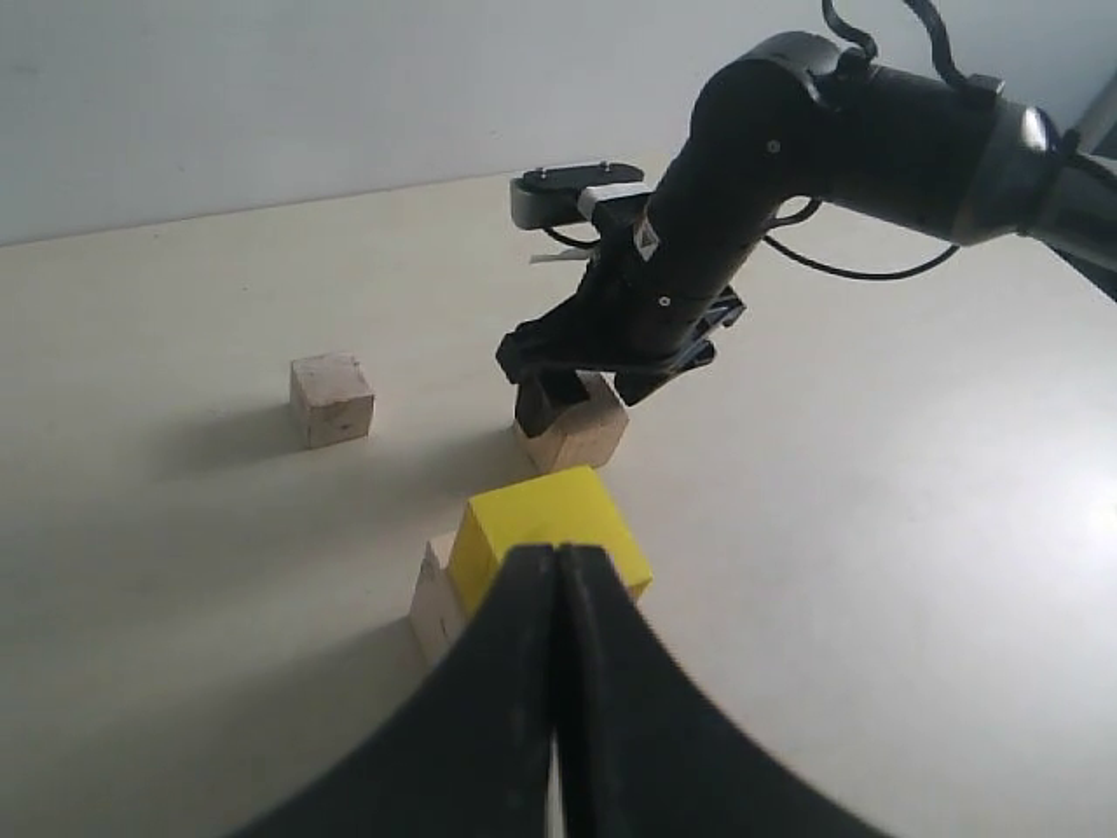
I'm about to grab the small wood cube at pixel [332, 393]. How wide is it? Around 0.050 metres.
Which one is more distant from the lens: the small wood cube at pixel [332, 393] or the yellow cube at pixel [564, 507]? The small wood cube.
